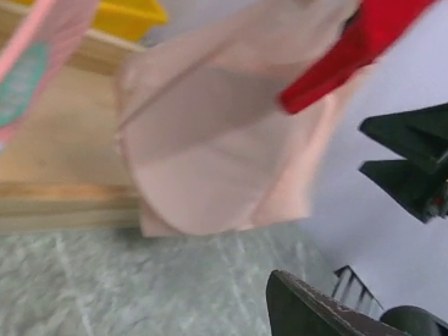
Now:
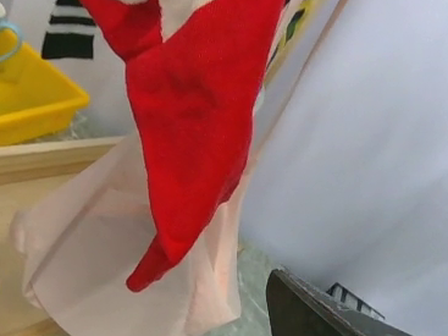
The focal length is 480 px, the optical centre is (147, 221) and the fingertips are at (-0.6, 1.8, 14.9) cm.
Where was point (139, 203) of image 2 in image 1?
[267, 62]
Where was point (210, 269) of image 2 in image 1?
[302, 152]
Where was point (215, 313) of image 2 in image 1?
[289, 204]
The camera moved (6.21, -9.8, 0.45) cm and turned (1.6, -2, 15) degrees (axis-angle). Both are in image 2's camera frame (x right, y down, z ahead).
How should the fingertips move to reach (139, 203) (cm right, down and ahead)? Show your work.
Match in image 1: (267, 62)
Lens distortion: small
Corrected for the turn = (267, 62) rotated by (-1.6, 2, -15) degrees = (240, 48)
Shift in y = 48 - 203 = -155 px
Pixels from centre = 48 - 221 = -173 px
Depth = (focal length * move down - pixels from centre * move ahead) / shift = (480 * (-9.8) - (-173) * 0.45) / (-155) = (-4704 - (-77.85)) / (-155) = -4626.15 / (-155) = 29.8 cm
Right of the camera = (x - centre x) * depth / focal length = (139 - 147) * 29.8 / 480 = -0.5 cm
Down from the camera = (y - centre y) * depth / focal length = (203 - 221) * 29.8 / 480 = -1.1 cm
From the fingertips = (right, down, depth) - fingertips = (-0.5, -1.1, 29.8) - (-0.6, 1.8, 14.9) = (0.1, -2.9, 14.9) cm
Would the fingertips close on that exact spot? no
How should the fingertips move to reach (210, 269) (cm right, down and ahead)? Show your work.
Match in image 1: (302, 152)
Lens distortion: small
Corrected for the turn = (302, 152) rotated by (-1.6, 2, -15) degrees = (298, 125)
Shift in y = 125 - 269 = -144 px
Pixels from centre = 125 - 221 = -96 px
Depth = (focal length * move down - pixels from centre * move ahead) / shift = (480 * (-9.8) - (-96) * 0.45) / (-144) = (-4704 - (-43.2)) / (-144) = -4660.8 / (-144) = 32.4 cm
Right of the camera = (x - centre x) * depth / focal length = (210 - 147) * 32.4 / 480 = 4.3 cm
Down from the camera = (y - centre y) * depth / focal length = (269 - 221) * 32.4 / 480 = 3.2 cm
From the fingertips = (right, down, depth) - fingertips = (4.3, 3.2, 32.4) - (-0.6, 1.8, 14.9) = (4.9, 1.4, 17.5) cm
Would the fingertips close on that exact spot? no
